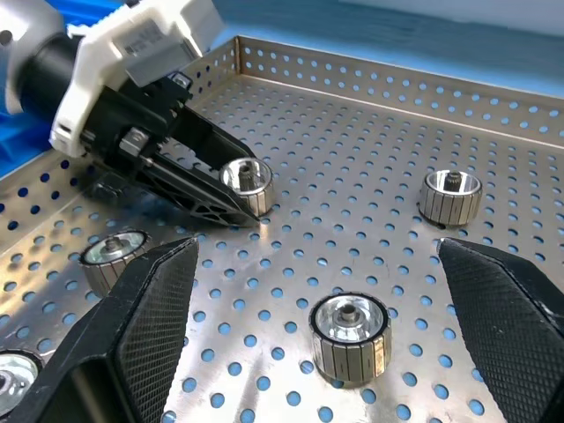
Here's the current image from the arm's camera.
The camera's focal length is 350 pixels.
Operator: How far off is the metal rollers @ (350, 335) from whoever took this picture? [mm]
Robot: 146 mm
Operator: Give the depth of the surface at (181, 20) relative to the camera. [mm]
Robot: 142 mm
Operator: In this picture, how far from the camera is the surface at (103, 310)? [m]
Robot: 0.063 m
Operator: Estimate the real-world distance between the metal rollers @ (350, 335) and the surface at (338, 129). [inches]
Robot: 8.1 in
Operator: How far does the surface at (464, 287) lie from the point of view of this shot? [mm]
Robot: 87 mm
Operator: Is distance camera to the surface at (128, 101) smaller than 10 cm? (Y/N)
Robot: N
